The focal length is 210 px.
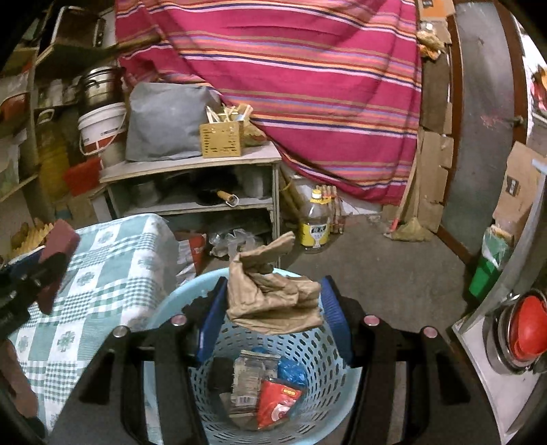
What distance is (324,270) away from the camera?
1.012m

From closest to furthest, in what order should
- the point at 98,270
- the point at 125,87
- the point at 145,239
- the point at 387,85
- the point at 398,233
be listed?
1. the point at 98,270
2. the point at 145,239
3. the point at 125,87
4. the point at 387,85
5. the point at 398,233

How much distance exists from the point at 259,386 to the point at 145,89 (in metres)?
1.089

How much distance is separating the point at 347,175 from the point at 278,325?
121.0cm

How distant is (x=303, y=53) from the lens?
81.7 centimetres

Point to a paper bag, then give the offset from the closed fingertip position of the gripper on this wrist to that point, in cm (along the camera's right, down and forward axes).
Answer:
[271,301], offset (-0.2, -0.2, -3.9)

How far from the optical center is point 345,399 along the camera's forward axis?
14.1 centimetres

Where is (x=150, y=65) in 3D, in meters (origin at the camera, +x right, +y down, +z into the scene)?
(-0.671, -0.865, 0.743)

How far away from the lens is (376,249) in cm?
114.6

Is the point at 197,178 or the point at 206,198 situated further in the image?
the point at 197,178

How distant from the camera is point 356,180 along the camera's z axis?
1.199m

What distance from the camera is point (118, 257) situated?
0.339m

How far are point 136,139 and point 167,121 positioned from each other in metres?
0.264

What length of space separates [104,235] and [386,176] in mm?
1459

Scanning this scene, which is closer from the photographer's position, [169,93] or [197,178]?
[169,93]

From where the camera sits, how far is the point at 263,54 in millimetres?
800

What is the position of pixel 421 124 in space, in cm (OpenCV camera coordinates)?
(103.2, -70.5, 109.1)

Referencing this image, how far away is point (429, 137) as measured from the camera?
3.536 ft
